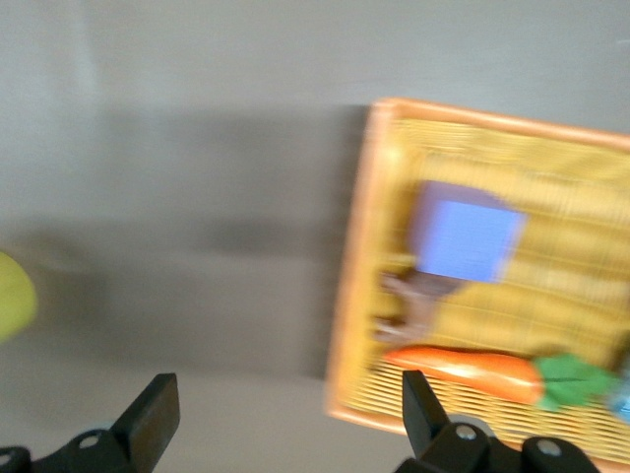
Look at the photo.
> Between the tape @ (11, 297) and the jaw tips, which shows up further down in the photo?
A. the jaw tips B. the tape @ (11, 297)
A.
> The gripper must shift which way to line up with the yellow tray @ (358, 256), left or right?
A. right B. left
A.
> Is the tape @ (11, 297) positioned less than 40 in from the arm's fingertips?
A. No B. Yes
B.
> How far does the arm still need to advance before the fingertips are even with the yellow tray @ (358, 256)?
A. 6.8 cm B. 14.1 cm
B.
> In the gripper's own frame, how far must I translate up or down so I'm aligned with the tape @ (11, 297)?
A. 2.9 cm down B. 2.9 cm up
A.
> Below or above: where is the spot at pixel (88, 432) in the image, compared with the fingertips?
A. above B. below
B.
